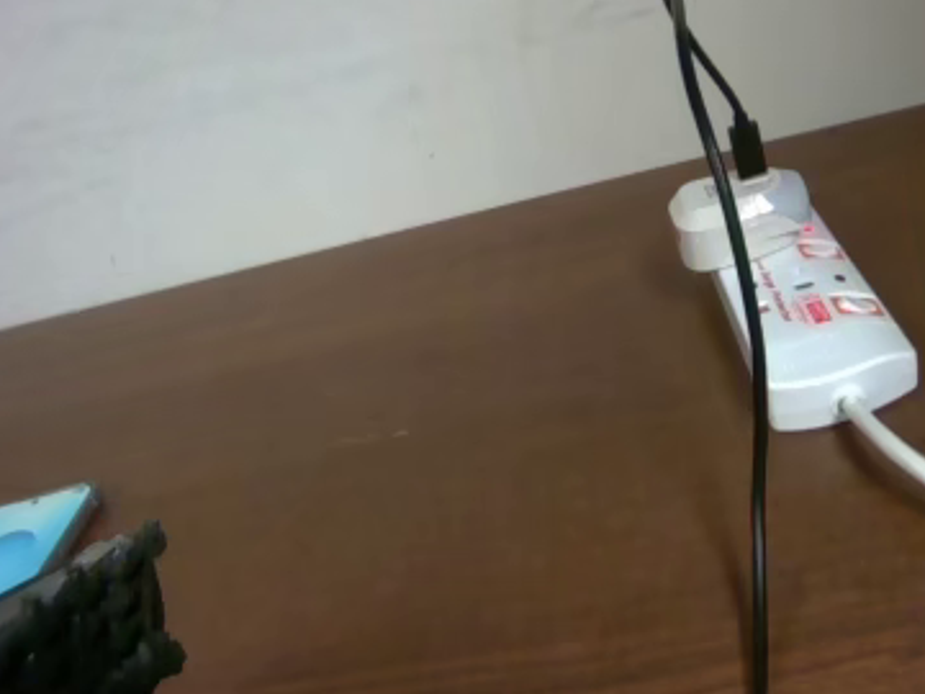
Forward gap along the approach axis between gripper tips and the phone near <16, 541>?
23.7 cm
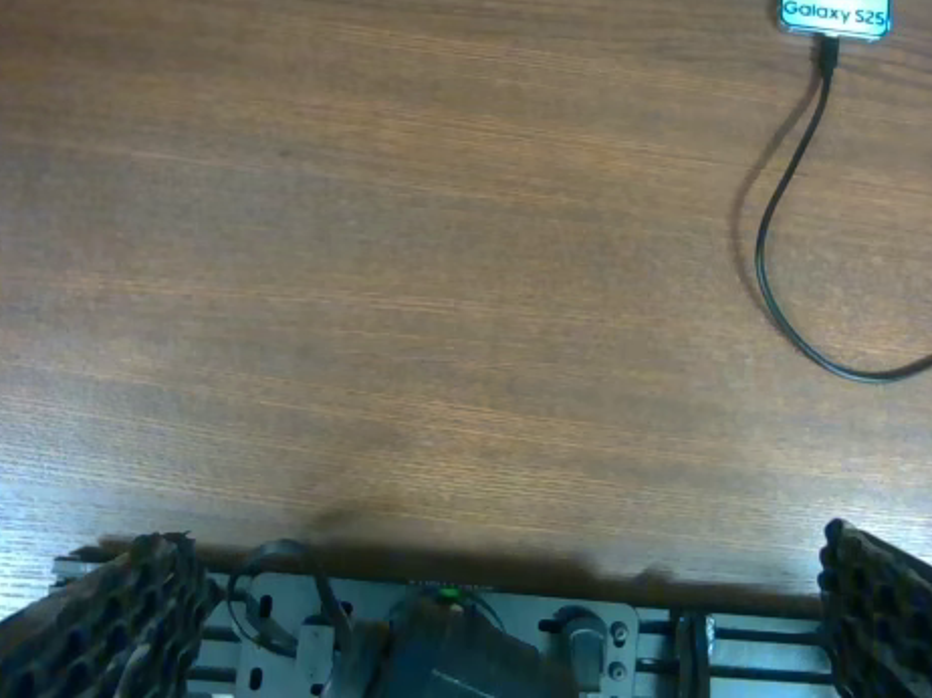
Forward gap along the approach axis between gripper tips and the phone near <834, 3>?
38.1 cm
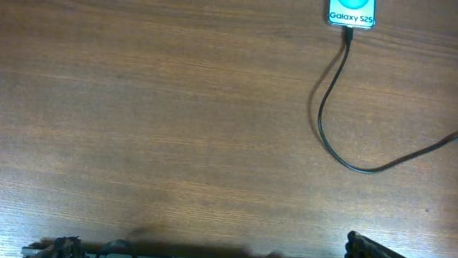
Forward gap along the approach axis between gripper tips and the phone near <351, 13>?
38.1 cm
